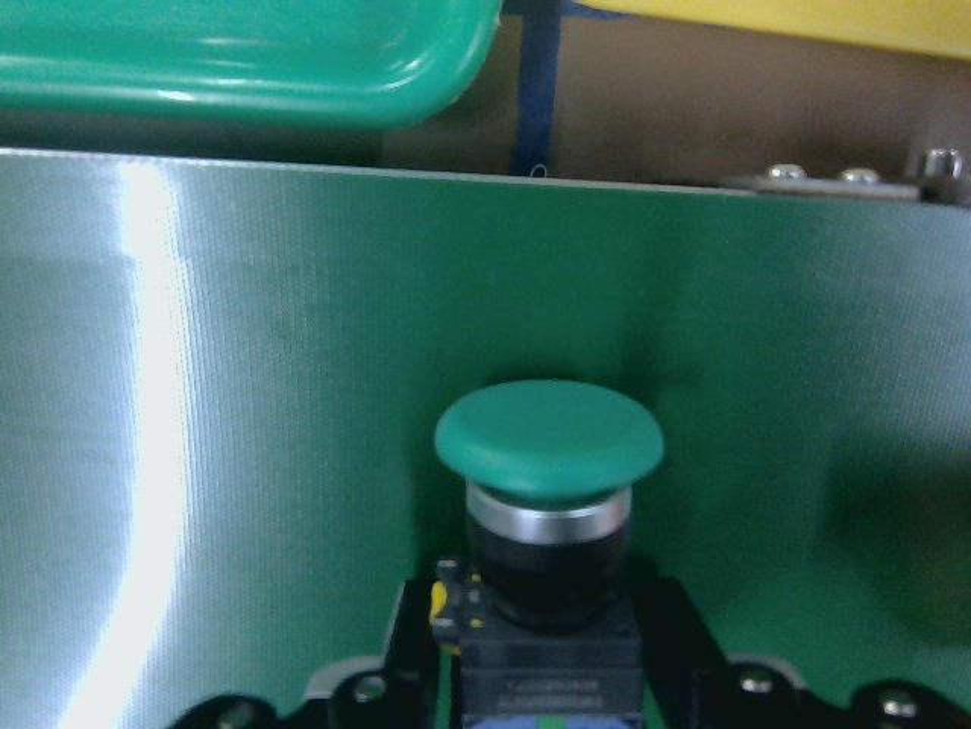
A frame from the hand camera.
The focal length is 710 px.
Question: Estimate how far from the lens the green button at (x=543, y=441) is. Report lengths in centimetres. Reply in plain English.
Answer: The distance from the camera to the green button at (x=543, y=441) is 12.0 cm.

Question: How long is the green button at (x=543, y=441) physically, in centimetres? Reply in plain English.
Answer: Measured along its longest side, the green button at (x=543, y=441) is about 4.0 cm.

